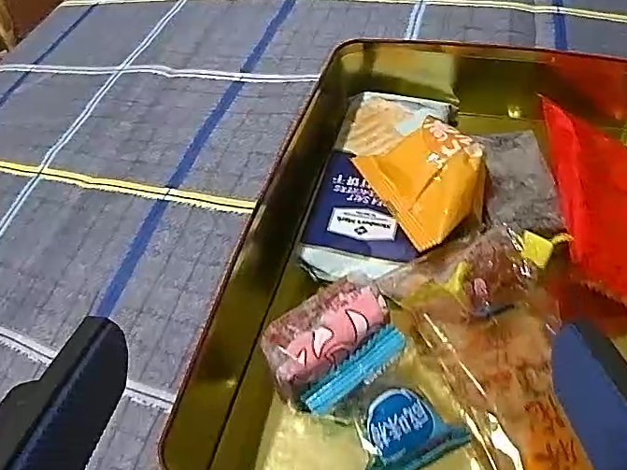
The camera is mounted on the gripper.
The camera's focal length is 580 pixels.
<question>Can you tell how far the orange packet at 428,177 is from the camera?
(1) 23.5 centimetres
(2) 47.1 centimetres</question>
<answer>1</answer>
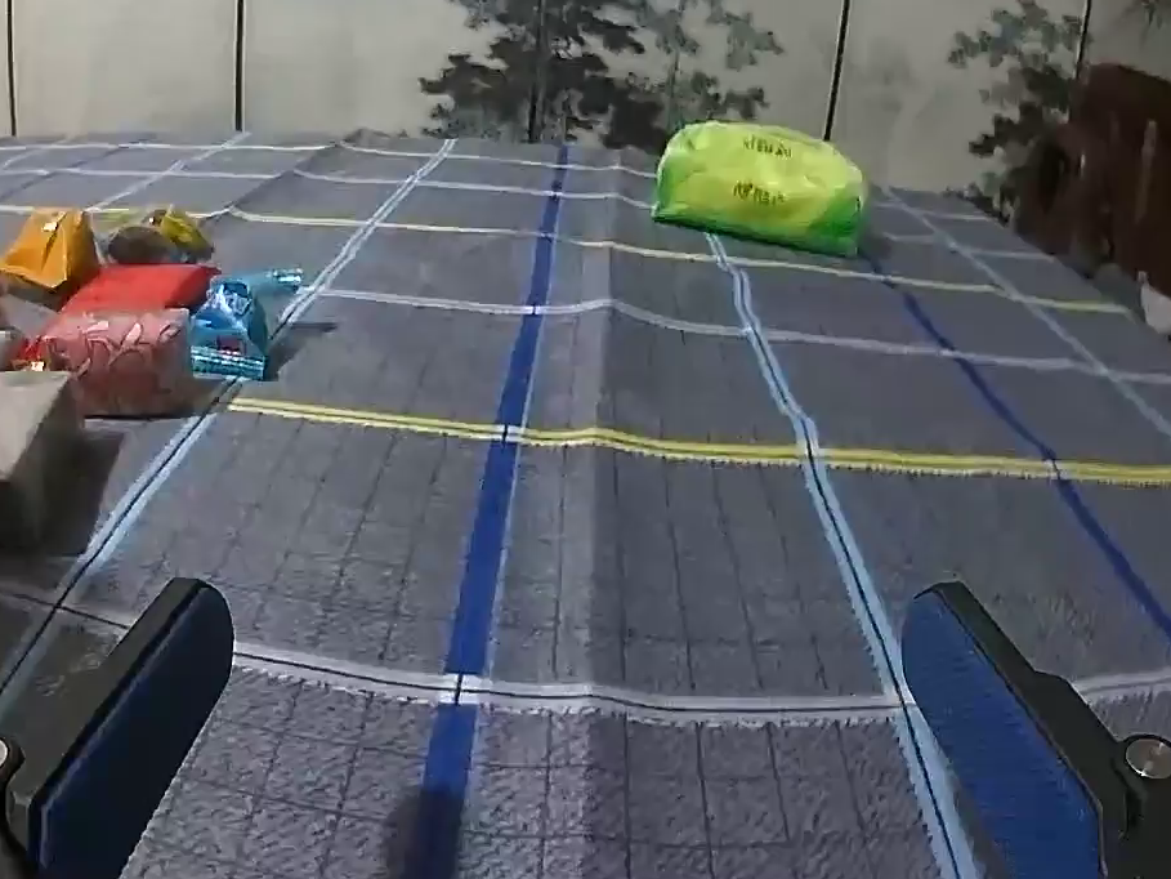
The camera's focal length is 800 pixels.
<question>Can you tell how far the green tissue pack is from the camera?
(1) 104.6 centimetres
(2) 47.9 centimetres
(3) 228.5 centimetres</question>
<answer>2</answer>
